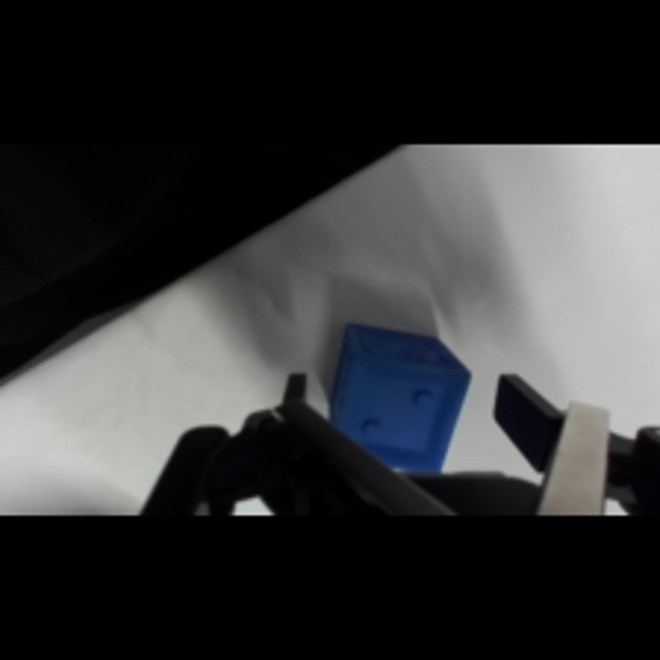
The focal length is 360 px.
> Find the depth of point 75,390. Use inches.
Depth: 8 in.
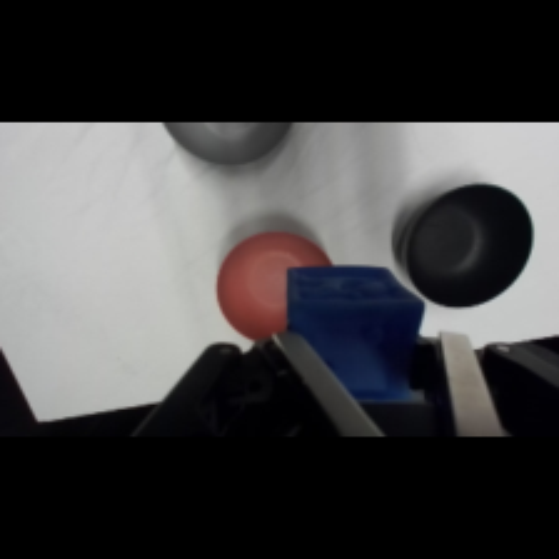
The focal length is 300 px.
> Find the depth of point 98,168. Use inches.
Depth: 17 in.
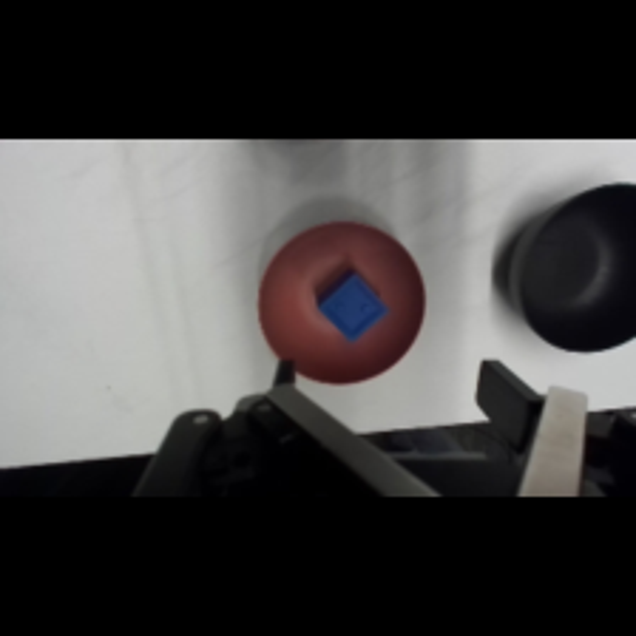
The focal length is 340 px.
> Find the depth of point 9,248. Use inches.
Depth: 15 in.
